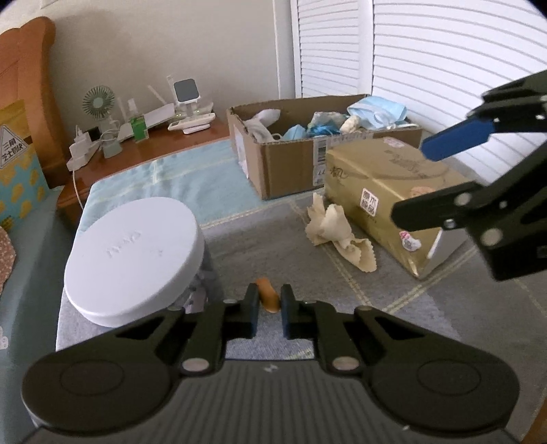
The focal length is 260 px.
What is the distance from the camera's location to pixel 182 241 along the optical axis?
0.135 meters

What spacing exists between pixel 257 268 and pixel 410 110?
1.436 feet

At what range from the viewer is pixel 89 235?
14.7 centimetres

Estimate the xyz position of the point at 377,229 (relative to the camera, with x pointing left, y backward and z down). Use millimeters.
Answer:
(-90, -202, -1)

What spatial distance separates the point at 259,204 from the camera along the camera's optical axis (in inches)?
10.66

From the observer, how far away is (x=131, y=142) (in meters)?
0.654

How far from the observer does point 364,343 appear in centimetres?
7.6

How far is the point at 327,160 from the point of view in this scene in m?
0.232

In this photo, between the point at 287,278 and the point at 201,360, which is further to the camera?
the point at 287,278

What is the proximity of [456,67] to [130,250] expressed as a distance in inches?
19.25

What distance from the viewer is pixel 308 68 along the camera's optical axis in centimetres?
74.4

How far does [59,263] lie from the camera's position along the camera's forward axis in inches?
17.33

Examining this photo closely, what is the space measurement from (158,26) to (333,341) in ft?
3.172

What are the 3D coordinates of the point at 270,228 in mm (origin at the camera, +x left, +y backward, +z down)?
(0, -240, -2)

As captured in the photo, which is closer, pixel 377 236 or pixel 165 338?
pixel 165 338

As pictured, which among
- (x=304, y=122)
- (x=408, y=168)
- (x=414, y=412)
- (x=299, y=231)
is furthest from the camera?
(x=304, y=122)

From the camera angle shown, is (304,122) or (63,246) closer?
(304,122)

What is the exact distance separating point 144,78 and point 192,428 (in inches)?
37.46

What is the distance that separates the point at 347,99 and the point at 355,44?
310 mm

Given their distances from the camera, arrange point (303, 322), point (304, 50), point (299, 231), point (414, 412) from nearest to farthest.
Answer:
point (414, 412)
point (303, 322)
point (299, 231)
point (304, 50)

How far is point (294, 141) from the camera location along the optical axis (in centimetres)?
23.1

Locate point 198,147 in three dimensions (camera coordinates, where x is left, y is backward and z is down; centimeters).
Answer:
(11.9, -39.9, -13.8)

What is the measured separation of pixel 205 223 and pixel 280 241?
3.21 inches
